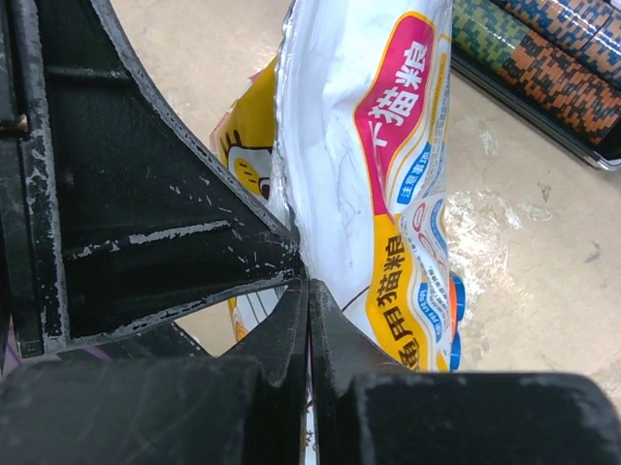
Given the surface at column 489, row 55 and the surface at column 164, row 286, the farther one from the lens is the surface at column 489, row 55.
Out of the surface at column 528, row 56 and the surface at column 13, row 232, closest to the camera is the surface at column 13, row 232.
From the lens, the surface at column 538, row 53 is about 0.320 metres away.
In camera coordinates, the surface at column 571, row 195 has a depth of 0.371 metres.
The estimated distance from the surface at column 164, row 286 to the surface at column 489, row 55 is 0.322 metres.
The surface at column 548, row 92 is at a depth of 0.327 metres.
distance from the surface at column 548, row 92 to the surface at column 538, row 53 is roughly 0.031 metres
